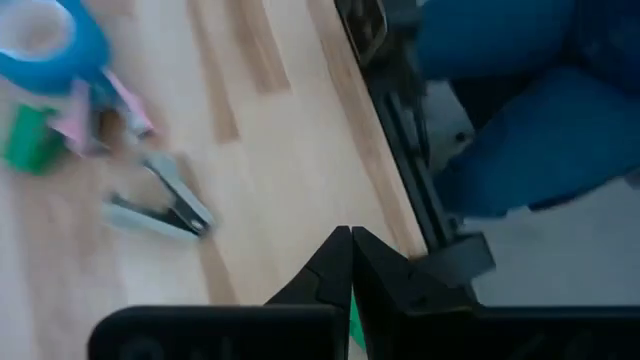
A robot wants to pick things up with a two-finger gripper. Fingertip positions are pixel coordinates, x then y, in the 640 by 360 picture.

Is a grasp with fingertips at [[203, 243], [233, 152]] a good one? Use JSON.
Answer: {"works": false, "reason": "slips"}

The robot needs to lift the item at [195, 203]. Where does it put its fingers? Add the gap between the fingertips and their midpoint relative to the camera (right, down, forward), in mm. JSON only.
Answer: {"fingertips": [[150, 249], [195, 152]], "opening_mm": 63, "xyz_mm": [-89, 10, 195]}

